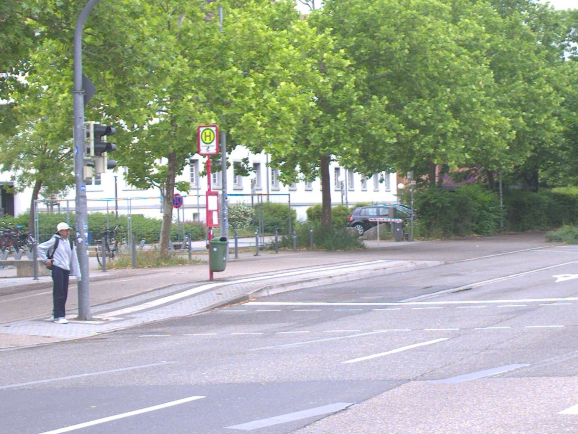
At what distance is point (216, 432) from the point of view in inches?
425

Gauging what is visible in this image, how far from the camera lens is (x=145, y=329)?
23292mm

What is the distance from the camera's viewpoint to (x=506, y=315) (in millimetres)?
22553

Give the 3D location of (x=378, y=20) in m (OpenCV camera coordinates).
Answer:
(3.02, -6.61, 49.60)

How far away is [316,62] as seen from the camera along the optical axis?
47303mm

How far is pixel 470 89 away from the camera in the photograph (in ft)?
169

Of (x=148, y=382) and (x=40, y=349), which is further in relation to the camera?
(x=40, y=349)

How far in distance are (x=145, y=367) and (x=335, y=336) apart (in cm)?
435

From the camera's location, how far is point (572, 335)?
59.6 ft

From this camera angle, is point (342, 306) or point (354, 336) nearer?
point (354, 336)

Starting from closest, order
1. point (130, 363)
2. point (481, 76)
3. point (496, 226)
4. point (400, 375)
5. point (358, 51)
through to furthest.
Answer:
point (400, 375) < point (130, 363) < point (358, 51) < point (481, 76) < point (496, 226)

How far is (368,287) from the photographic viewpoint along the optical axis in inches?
1240

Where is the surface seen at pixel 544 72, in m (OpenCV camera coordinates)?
(11.42, -6.43, 65.58)

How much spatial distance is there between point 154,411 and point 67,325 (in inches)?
462

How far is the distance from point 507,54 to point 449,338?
45.3m

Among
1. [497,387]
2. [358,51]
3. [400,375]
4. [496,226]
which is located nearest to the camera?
[497,387]

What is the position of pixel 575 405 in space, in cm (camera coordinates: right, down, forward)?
(226, 148, 1156)

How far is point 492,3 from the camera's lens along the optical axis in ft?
215

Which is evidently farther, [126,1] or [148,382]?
[126,1]

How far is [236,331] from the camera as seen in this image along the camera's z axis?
2202cm

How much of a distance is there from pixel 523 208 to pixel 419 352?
61.2 m

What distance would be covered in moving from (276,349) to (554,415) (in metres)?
7.33

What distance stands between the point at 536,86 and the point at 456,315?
39943 millimetres
